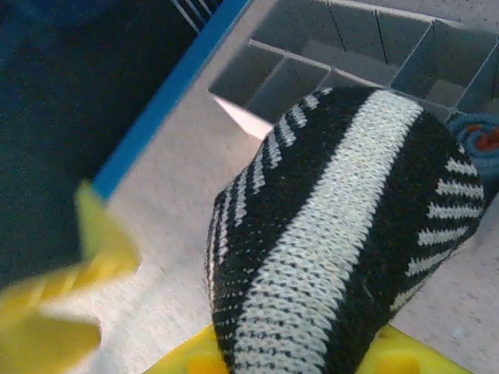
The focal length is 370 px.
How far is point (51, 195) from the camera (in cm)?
13.6
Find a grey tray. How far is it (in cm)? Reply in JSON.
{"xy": [316, 42], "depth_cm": 47.4}
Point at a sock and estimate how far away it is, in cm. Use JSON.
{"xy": [359, 194], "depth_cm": 7.3}
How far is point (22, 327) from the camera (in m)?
0.186
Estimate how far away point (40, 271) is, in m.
0.116
